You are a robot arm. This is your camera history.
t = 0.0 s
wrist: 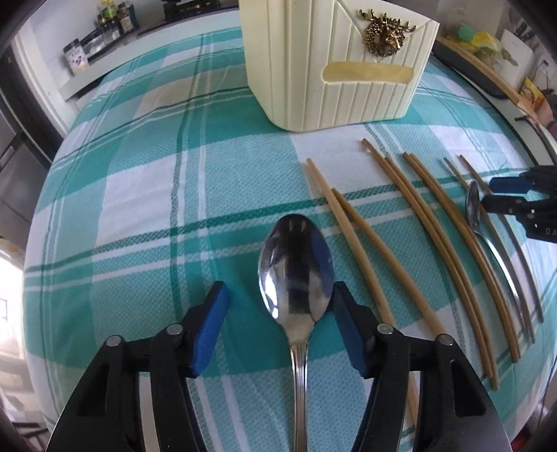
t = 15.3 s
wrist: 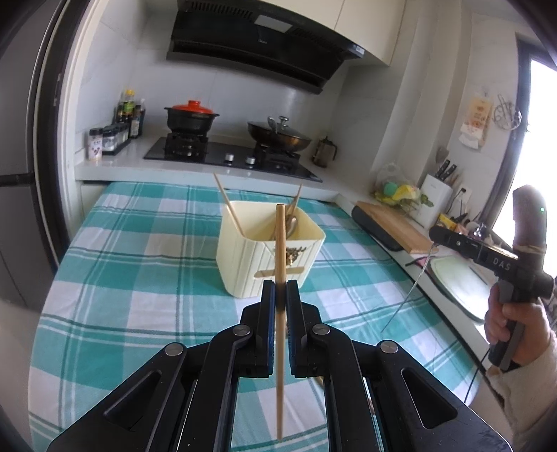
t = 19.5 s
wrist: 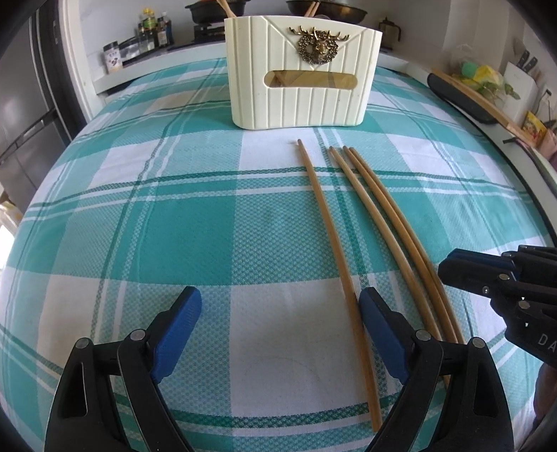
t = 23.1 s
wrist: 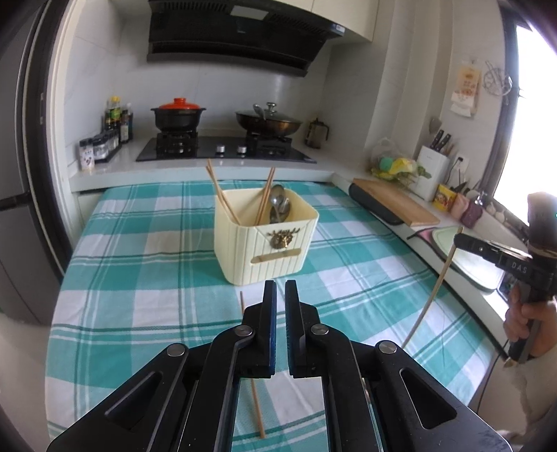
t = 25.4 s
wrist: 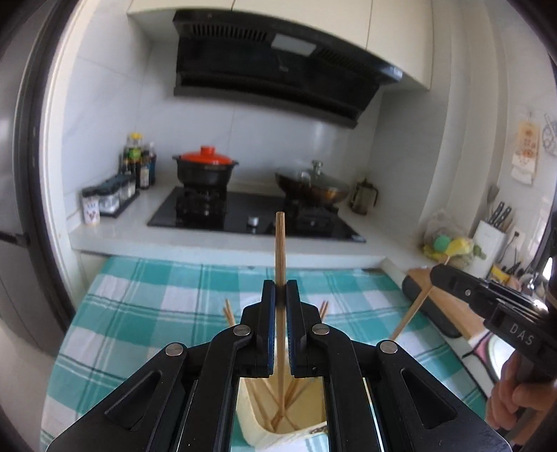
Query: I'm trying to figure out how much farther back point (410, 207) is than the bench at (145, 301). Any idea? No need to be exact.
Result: 46 cm
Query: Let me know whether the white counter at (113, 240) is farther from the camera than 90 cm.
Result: No
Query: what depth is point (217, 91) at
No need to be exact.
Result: 78 cm
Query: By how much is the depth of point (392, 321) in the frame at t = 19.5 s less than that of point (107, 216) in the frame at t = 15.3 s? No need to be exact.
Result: 34 cm
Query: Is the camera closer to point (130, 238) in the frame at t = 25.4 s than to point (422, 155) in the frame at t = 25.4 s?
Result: Yes
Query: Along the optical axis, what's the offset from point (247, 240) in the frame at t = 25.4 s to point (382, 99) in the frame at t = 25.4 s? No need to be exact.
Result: 40 cm
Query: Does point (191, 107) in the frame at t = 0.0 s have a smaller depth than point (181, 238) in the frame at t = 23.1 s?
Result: Yes
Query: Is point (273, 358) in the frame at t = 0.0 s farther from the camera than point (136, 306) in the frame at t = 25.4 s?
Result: No
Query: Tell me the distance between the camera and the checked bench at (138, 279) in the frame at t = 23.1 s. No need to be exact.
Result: 32 cm
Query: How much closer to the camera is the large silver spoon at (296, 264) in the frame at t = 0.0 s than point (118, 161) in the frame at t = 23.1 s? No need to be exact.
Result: 52 cm
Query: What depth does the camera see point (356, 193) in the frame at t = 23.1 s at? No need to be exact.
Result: 77 cm
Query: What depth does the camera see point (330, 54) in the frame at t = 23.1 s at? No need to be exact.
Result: 108 cm
